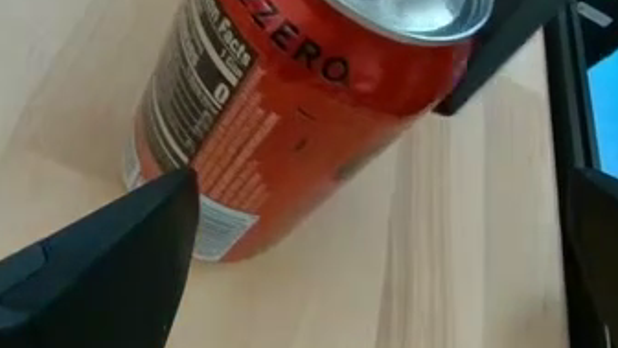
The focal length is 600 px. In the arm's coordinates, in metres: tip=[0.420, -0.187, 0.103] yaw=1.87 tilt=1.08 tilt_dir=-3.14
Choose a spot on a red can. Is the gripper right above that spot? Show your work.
Red can: pixel (333, 10)
Going straight down, the gripper lands at: (194, 335)
Offset right in the picture ~ -0.016 m (as if seen from straight overhead; perspective puts the point's pixel right of the landing spot)
Offset up in the picture ~ 0.030 m
Picture right, in the arm's axes = (cos(yaw), sin(yaw)) = (cos(1.87), sin(1.87)) = (-0.295, 0.956)
Picture up, in the arm's axes = (-sin(yaw), cos(yaw)) = (-0.956, -0.295)
Move = offset right * picture right + offset up * picture up = -0.016 * (-0.295, 0.956) + 0.030 * (-0.956, -0.295) = (-0.024, -0.024) m
Goal = tip + move = (0.420, -0.187) + (-0.024, -0.024) = (0.396, -0.211) m
Distance to move = sqrt((-0.024)**2 + (-0.024)**2) = 0.034 m
Lined up (within 0.02 m)? 0.034 >= 0.02, so no
